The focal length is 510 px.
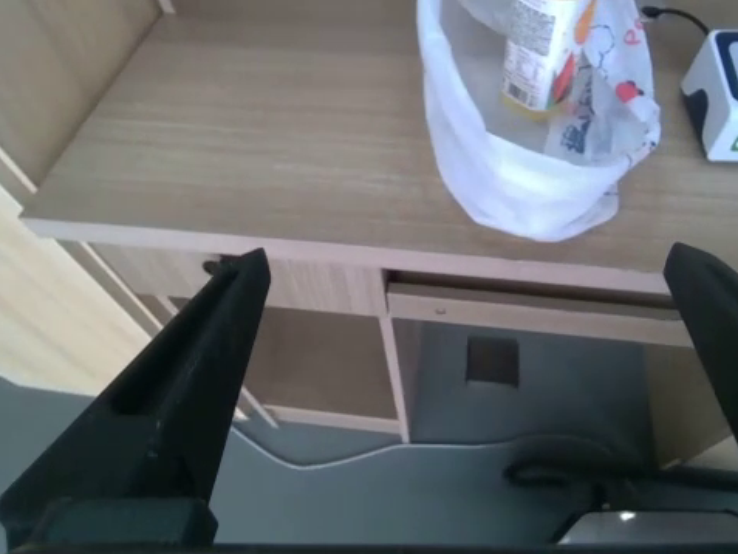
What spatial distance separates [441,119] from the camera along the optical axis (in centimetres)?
41.1

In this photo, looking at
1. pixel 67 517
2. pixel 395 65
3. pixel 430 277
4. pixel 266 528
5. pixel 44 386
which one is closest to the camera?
pixel 67 517

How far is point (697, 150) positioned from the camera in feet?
1.516

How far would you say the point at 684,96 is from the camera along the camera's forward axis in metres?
0.491

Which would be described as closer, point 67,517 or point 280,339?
point 67,517

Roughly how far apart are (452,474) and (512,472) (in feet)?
0.394

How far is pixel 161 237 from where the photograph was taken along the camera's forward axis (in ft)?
1.528

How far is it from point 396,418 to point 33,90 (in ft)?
2.375

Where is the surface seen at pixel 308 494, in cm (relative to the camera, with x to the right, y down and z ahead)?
(-11.8, 43.0, 102.2)

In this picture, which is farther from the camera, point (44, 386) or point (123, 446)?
point (44, 386)

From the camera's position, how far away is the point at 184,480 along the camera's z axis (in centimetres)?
8.9

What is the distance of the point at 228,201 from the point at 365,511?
2.457ft

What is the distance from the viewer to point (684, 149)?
1.526 ft

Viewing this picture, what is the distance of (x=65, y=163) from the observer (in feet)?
1.693

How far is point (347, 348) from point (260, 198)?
0.603m

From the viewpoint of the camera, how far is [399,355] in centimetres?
72.4

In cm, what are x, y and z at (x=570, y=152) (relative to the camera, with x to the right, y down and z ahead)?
(18.7, -11.6, 46.7)

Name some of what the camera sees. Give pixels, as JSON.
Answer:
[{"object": "bag", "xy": [533, 153]}]
